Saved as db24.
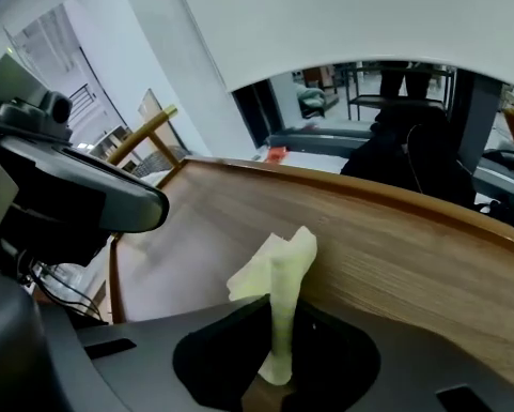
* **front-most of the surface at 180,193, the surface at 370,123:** The surface at 180,193
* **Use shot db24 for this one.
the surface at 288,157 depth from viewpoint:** 76 centimetres
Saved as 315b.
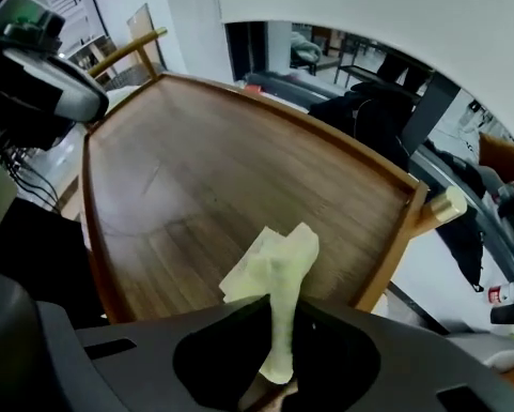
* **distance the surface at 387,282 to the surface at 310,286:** 6 centimetres
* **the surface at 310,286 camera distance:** 11 centimetres
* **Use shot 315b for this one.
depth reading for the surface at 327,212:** 13 centimetres
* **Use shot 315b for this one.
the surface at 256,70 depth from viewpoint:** 83 centimetres
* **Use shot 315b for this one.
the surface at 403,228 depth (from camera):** 10 centimetres
